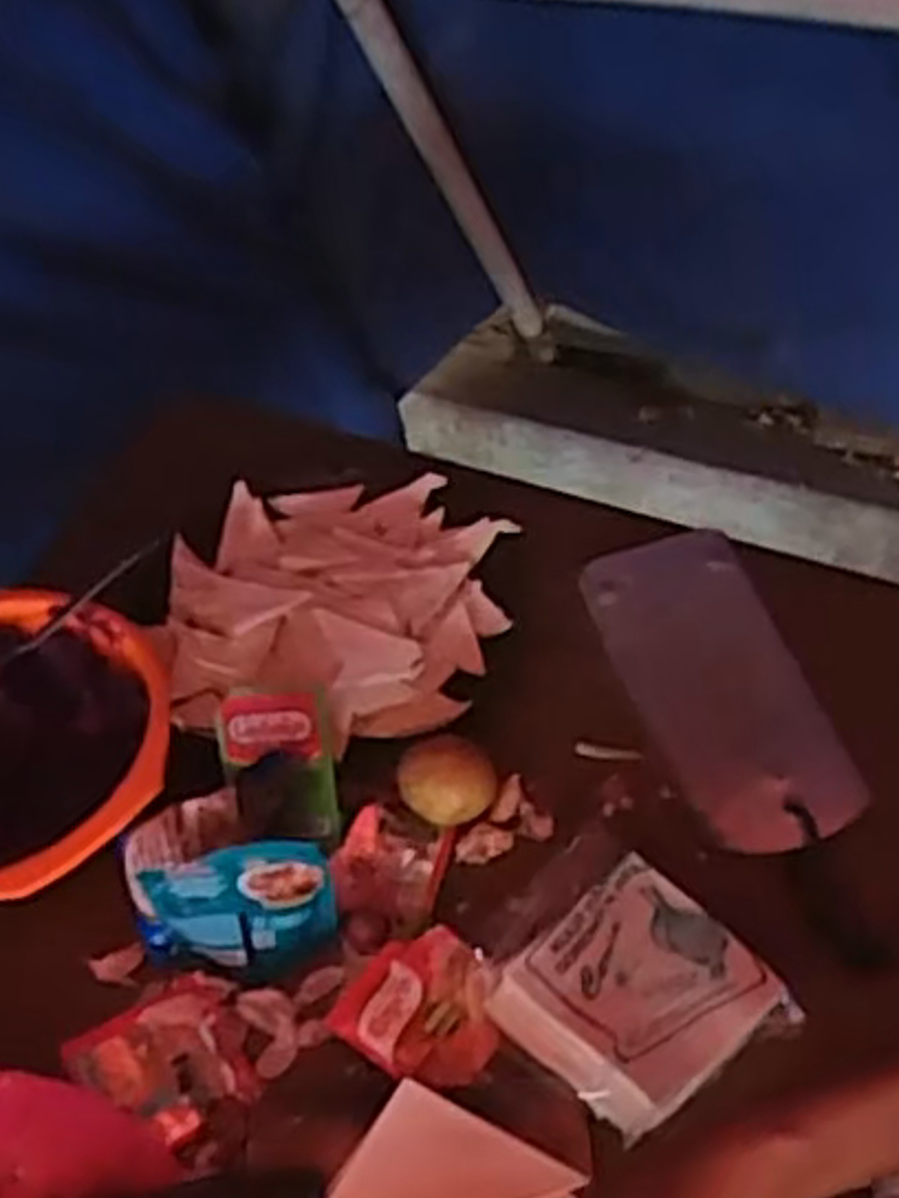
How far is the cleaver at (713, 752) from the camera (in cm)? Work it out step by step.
Edge pixels: (633, 546), (877, 973)
Physical size ≈ 29.2 cm
Size in pixels = √((877 - 633)² + (973 - 546)²) = 492 px
Focal length ≈ 1310 px
Distance from the camera = focal length × physical size / size in pixels = 1310 × 29.2 / 492 = 77.7 cm
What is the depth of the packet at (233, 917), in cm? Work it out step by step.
Edge pixels: (134, 909), (338, 909)
Physical size ≈ 10.3 cm
Size in pixels = 338 - 134 = 204 px
Distance from the camera = focal length × physical size / size in pixels = 1310 × 10.3 / 204 = 66.1 cm
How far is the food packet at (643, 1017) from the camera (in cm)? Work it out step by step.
Edge pixels: (557, 1078), (724, 926)
Physical size ≈ 11.5 cm
Size in pixels = √((724 - 557)² + (1078 - 926)²) = 226 px
Distance from the camera = focal length × physical size / size in pixels = 1310 × 11.5 / 226 = 66.7 cm
